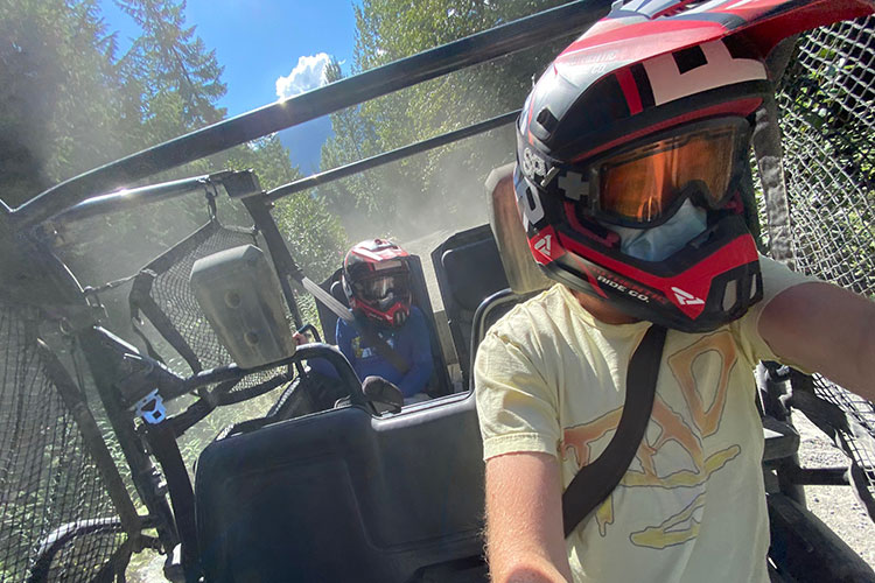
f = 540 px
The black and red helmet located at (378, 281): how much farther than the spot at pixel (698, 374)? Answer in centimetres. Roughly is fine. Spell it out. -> one hundred eight centimetres
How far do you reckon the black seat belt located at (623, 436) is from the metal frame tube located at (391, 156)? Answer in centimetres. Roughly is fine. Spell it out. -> one hundred twenty-three centimetres
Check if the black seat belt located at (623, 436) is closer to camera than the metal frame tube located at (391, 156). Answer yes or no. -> yes
